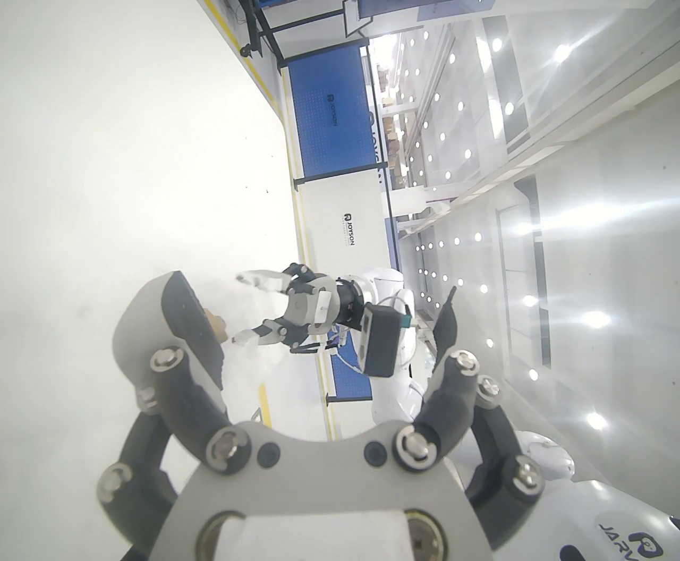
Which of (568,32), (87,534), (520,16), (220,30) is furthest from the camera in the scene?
(520,16)

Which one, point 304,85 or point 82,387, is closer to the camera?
point 82,387

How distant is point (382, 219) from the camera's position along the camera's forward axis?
3090mm

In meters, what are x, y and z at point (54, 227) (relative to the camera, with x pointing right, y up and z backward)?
(-0.181, 0.035, -0.154)

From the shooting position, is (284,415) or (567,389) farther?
(567,389)

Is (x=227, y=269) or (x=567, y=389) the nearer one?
(x=227, y=269)

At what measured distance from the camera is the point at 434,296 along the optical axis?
713.7 centimetres

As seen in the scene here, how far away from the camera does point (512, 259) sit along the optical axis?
459.0 cm

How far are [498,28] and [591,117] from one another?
2593mm

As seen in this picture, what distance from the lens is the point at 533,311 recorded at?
4172 millimetres

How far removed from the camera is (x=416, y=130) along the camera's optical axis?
266.29 inches

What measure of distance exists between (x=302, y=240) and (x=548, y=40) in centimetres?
437.0

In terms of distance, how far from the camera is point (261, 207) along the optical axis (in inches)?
20.05

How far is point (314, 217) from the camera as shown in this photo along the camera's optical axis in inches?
127.66

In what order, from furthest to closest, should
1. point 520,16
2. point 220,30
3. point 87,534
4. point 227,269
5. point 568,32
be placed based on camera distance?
point 520,16 → point 568,32 → point 220,30 → point 227,269 → point 87,534

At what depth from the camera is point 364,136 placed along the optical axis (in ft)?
9.980

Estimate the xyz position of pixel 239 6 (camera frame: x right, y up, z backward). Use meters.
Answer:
(-0.802, 2.418, -2.054)

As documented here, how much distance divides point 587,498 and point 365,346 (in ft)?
1.343

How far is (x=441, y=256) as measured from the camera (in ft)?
23.770

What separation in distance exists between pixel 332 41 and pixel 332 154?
4.257 ft

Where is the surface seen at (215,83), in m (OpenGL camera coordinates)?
(-0.175, 0.301, -0.371)

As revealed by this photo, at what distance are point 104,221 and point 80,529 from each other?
217 millimetres

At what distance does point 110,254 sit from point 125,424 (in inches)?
5.31
